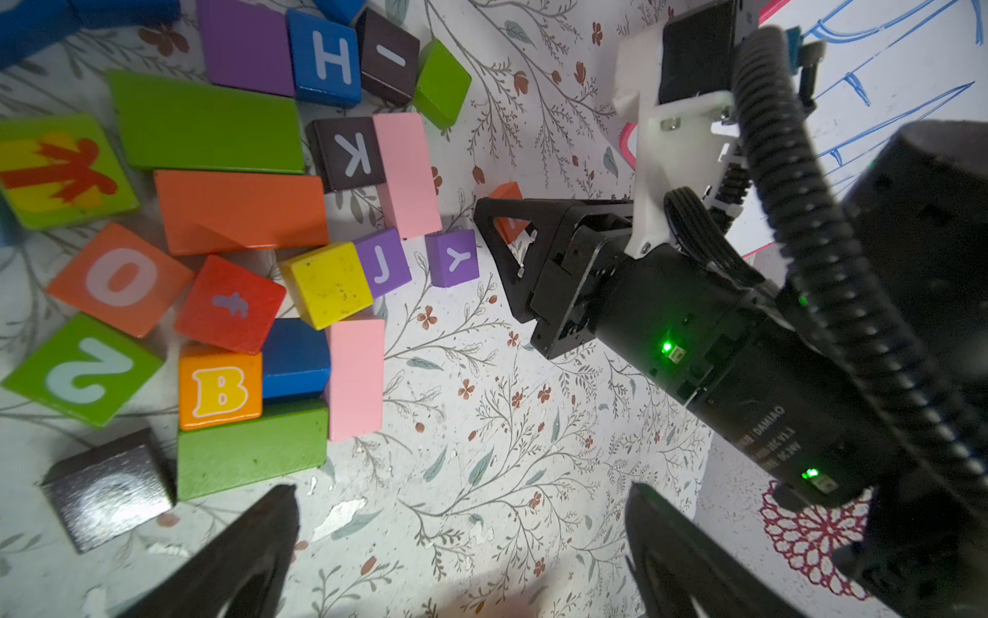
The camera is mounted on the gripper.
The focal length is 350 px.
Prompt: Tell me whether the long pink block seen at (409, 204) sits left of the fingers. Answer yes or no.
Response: Yes.

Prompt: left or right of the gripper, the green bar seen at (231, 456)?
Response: Left.

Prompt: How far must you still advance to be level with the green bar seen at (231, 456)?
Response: ~1.8 inches.

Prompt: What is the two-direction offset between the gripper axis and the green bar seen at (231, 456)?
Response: 4.1 inches left; 1.4 inches down.

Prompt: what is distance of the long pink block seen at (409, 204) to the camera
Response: ~7.5 inches.

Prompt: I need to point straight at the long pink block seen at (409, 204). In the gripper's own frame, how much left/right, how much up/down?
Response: 1.3 inches left; 1.9 inches up.

